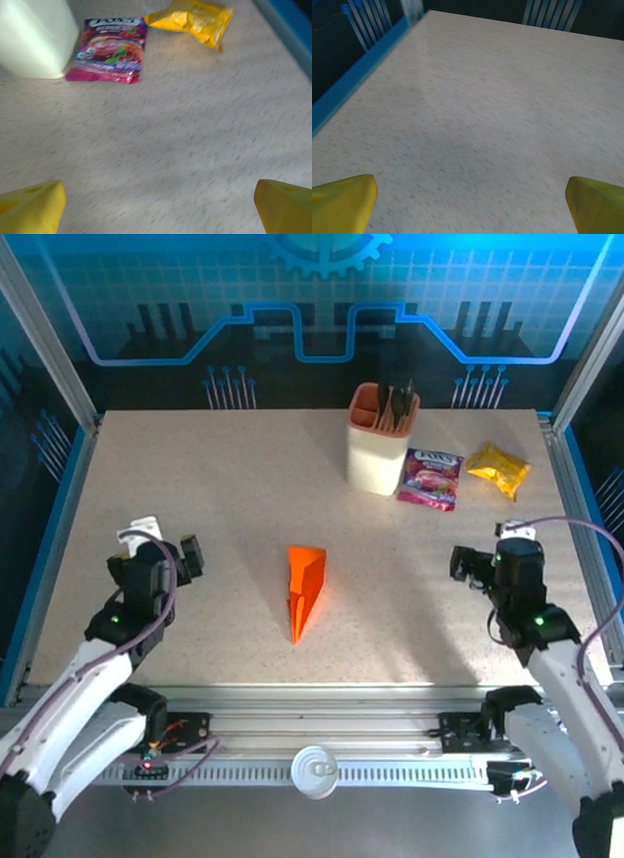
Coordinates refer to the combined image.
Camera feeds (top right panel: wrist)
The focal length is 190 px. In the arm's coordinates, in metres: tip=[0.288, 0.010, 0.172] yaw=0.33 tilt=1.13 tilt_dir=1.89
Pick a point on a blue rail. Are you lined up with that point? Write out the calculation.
Blue rail: pixel (356, 83)
Spot straight below the gripper: (465, 231)
Gap right in the image ≈ -0.233 m
Gap up in the image ≈ 0.259 m
Image right, in the arm's axes = (cos(yaw), sin(yaw)) = (cos(0.33), sin(0.33)) = (0.946, 0.324)
Image up, in the arm's axes = (-sin(yaw), cos(yaw)) = (-0.324, 0.946)
Move = gap right × image right + gap up × image up = -0.233 × (0.946, 0.324) + 0.259 × (-0.324, 0.946) = (-0.304, 0.170) m
Target = tip + move = (0.288, 0.010) + (-0.304, 0.170) = (-0.016, 0.180) m
Distance to move = √((-0.304)² + 0.170²) = 0.348 m
Lined up (within 0.02 m)? 0.348 ≥ 0.02, so no
